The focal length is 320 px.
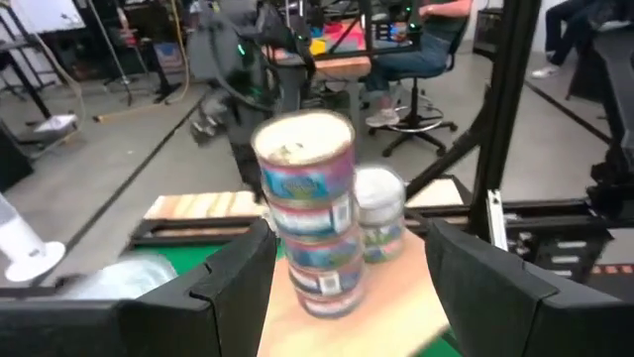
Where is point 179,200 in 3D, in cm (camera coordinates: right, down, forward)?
(-37.2, 5.1, 84.5)

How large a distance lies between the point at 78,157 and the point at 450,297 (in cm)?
388.8

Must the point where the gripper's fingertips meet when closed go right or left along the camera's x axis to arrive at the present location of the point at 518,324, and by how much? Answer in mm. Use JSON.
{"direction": "right", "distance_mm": 29}

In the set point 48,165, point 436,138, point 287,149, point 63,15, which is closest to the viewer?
point 287,149

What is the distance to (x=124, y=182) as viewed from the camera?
102.36 inches

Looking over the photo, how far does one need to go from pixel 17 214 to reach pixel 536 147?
11.180 feet

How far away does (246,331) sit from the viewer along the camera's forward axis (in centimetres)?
7.5

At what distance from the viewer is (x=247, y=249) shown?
81 millimetres

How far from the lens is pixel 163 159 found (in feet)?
9.496

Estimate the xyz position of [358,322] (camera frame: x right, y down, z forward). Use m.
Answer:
(0.042, 0.155, 0.351)

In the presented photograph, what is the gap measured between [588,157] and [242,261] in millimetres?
2798

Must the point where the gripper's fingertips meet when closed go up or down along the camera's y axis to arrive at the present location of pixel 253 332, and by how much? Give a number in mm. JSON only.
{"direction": "down", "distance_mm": 19}

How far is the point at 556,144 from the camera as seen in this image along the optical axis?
233.5 centimetres

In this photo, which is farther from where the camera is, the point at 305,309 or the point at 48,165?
the point at 48,165

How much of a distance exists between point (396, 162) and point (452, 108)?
1119 mm

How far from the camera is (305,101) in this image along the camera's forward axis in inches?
29.41

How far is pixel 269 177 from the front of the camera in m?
0.261

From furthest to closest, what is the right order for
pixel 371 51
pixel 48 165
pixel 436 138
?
pixel 48 165 → pixel 436 138 → pixel 371 51

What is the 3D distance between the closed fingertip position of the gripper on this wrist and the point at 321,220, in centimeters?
16.7

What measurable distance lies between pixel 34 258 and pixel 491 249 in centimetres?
258.6

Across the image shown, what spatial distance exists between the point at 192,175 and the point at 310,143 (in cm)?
255.9

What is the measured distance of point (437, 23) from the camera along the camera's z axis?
6.459ft

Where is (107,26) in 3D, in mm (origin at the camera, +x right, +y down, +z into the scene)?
(-2842, -2073, 4231)

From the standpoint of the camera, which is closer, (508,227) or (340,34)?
(508,227)

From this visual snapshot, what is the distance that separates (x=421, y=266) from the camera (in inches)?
15.84

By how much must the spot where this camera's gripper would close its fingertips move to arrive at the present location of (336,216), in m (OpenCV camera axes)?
(0.004, 0.011, 0.167)

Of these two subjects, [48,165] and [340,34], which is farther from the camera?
[48,165]
